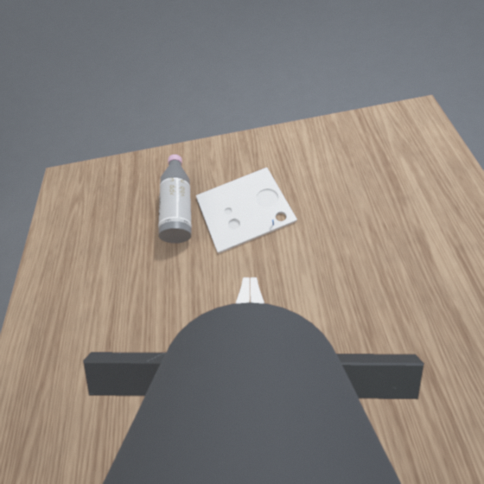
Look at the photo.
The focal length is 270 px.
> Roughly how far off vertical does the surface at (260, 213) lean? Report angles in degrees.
90°
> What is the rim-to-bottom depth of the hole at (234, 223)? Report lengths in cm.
0.7cm
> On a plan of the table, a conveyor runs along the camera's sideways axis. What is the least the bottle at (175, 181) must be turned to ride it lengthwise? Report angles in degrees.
83°
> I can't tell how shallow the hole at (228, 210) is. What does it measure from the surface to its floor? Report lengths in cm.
0.5cm
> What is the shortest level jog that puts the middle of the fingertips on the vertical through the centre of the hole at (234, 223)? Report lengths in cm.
22.2cm
